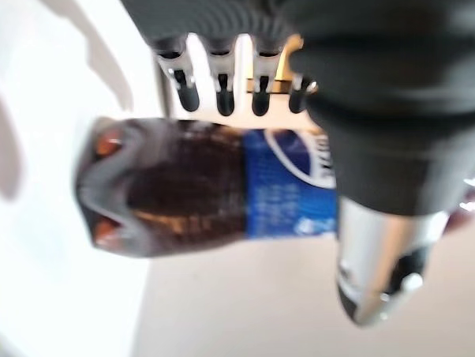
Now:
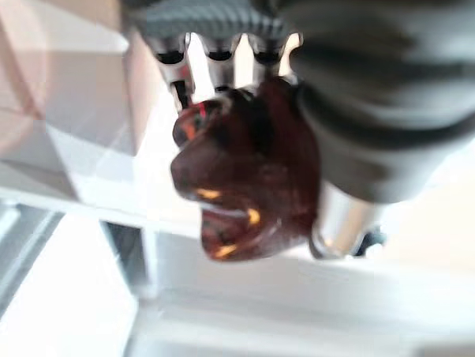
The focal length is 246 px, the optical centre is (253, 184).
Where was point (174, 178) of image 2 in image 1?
moved
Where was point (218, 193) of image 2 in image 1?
moved
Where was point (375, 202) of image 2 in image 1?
on the gripper
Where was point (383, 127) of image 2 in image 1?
on the gripper
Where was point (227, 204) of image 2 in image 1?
moved
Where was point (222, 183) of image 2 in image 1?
moved
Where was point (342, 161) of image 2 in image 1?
on the gripper
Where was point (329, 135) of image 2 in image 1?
on the gripper
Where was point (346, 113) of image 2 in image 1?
on the gripper
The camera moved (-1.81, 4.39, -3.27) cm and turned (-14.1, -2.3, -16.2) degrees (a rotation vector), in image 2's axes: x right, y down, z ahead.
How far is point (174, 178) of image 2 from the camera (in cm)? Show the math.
Same point in image 1: it moved, so can't triangulate
Depth ≈ 10.1 cm
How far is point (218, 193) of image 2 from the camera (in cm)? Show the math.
Same point in image 1: it moved, so can't triangulate
Depth ≈ 9.6 cm
